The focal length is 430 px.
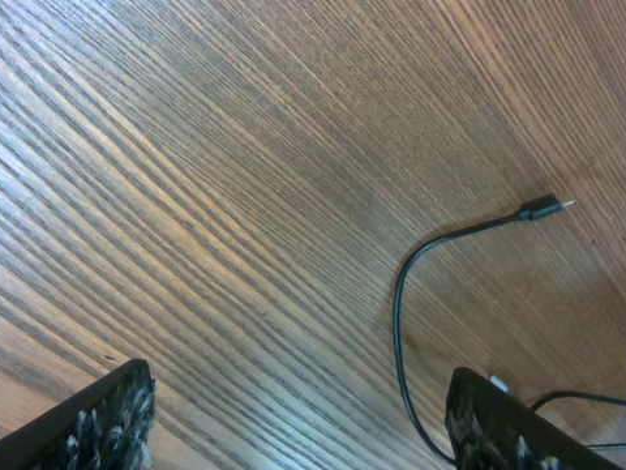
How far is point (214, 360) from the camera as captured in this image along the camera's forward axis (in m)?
0.208

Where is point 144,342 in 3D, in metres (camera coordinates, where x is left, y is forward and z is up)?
(0.079, 0.196, -0.050)

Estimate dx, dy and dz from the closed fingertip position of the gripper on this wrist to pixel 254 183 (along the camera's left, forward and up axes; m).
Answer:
(0.023, 0.088, 0.056)

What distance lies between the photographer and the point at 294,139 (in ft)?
0.594

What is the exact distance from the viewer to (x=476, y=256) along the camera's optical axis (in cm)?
22.4

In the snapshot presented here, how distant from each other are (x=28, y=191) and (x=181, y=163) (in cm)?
6.0

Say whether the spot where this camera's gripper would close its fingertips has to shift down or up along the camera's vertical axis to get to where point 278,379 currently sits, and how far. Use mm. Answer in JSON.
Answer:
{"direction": "down", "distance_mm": 41}

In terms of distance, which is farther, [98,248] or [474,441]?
[98,248]

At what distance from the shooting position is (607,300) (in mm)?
259

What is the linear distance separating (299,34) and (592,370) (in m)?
0.275

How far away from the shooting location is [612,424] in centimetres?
30.1

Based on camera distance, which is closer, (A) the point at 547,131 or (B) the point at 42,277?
(B) the point at 42,277

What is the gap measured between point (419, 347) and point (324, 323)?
2.35 inches

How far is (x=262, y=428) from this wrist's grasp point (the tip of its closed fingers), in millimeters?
154

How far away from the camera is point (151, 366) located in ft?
0.660

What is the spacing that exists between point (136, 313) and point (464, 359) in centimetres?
18.2

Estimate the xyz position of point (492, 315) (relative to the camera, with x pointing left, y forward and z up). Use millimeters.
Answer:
(-102, 240, -45)

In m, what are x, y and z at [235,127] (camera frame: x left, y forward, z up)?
(0.032, 0.174, 0.044)

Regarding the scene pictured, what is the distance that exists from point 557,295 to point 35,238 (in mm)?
270

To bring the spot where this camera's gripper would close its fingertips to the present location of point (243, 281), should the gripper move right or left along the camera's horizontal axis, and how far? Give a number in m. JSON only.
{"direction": "left", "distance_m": 0.030}

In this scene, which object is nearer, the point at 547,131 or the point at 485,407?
the point at 485,407

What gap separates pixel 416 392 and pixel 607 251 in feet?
0.450

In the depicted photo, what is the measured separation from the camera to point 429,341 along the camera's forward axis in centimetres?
23.6

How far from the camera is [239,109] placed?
0.564ft

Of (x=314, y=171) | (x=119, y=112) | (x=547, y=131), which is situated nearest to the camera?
(x=119, y=112)

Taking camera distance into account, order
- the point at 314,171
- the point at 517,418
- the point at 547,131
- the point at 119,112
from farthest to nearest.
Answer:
the point at 547,131 > the point at 314,171 > the point at 119,112 > the point at 517,418

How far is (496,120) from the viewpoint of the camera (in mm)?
201
